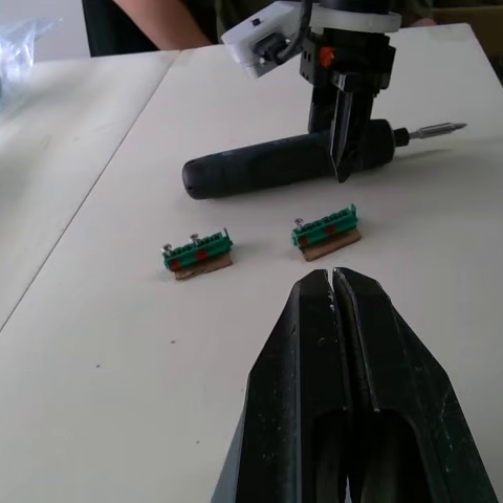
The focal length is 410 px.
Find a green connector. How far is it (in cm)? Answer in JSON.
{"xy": [340, 222], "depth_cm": 28.3}
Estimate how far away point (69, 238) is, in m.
0.335
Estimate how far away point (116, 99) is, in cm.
49.9
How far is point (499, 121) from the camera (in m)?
0.359
